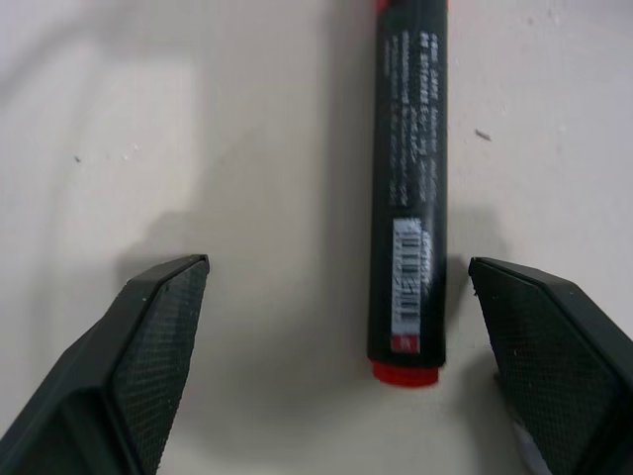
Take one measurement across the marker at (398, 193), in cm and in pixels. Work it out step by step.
Actual span ≈ 1.7 cm
Opposite edges: (372, 193), (446, 194)
Span in the image = √((446 − 372)² + (194 − 193)²) = 74 px
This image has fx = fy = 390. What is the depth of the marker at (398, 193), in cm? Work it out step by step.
Distance from the camera = focal length × actual span / span in the image = 390 × 1.7 / 74 = 9.0 cm
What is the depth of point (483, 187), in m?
0.103
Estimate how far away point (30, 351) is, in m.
0.102
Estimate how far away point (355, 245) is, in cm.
10.3
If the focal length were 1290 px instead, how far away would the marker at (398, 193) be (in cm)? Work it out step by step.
Distance from the camera = focal length × actual span / span in the image = 1290 × 1.7 / 74 = 29.6 cm
